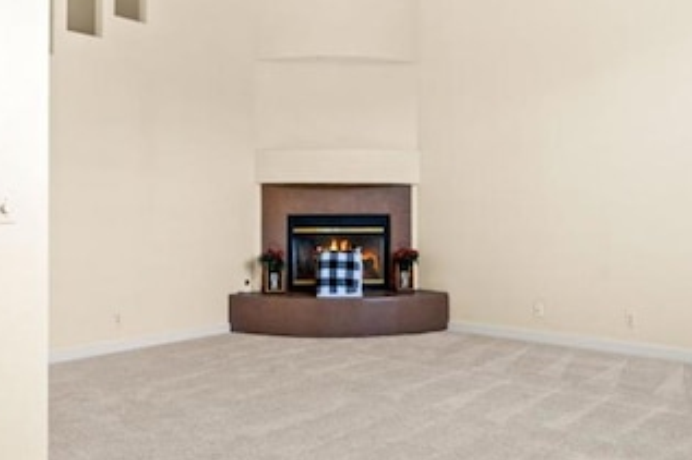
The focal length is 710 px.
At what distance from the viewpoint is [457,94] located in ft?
22.2

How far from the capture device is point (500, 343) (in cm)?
612

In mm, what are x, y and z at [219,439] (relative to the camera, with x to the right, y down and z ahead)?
(-630, 1032, 3490)

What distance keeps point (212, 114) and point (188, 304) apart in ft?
5.78

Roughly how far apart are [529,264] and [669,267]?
1.16m

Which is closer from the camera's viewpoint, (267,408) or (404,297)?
(267,408)

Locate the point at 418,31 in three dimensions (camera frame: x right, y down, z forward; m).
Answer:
(0.71, -1.99, 7.06)

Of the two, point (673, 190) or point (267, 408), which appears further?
point (673, 190)

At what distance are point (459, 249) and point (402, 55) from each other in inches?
78.0

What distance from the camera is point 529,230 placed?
6.29 m

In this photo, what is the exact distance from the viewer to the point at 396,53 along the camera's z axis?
6.90 m

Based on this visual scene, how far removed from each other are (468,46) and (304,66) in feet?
5.22

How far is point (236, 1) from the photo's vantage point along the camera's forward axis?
264 inches

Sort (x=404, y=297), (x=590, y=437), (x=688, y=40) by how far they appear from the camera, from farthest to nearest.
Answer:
(x=404, y=297), (x=688, y=40), (x=590, y=437)

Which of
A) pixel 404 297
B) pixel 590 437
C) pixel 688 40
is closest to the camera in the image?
pixel 590 437

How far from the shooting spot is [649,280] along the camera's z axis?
5.60 metres

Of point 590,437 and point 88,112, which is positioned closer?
point 590,437

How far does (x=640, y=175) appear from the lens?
565 cm

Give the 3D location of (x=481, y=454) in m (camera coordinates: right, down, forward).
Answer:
(0.62, 1.04, 3.33)

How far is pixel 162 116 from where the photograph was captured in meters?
6.05

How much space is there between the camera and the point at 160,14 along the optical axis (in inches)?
238

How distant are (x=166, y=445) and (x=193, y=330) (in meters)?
2.91

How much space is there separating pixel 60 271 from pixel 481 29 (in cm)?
428
